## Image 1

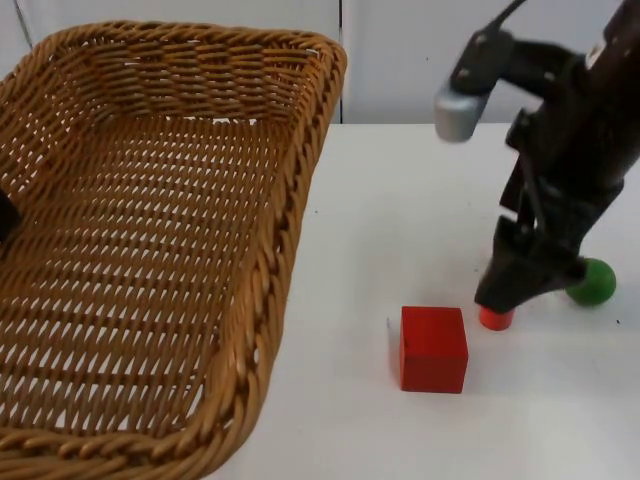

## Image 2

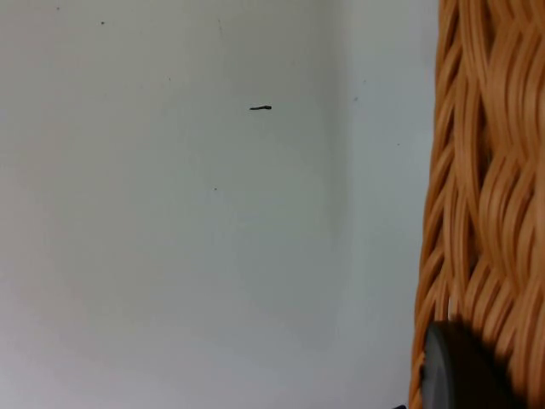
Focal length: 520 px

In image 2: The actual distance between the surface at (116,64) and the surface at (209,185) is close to 8.5 cm.
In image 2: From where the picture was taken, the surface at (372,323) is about 38.5 cm away.
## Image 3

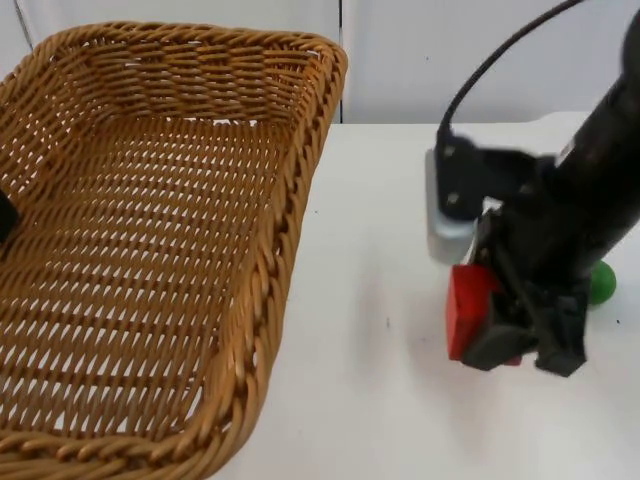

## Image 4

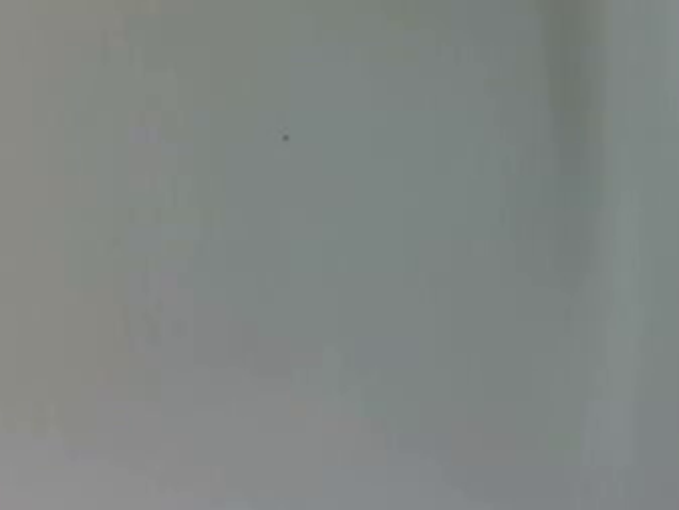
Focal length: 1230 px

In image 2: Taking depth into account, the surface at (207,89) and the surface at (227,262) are 10.7 cm apart.
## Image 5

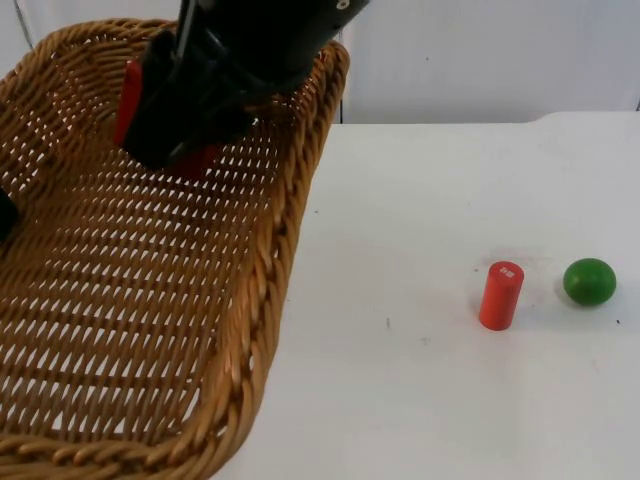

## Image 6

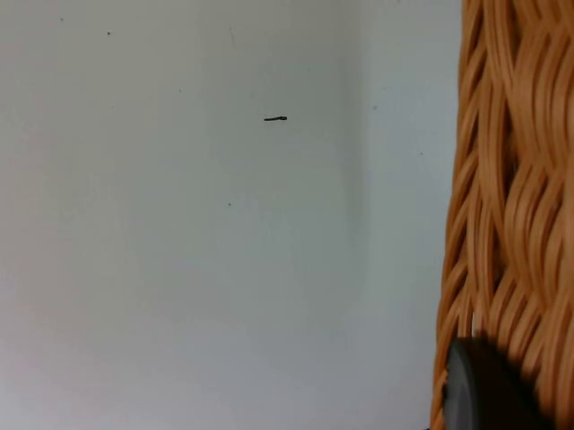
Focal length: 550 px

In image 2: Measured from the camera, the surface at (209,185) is 31.8 cm away.
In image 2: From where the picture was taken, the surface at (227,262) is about 33.1 cm away.
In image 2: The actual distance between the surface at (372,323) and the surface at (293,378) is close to 7.1 cm.
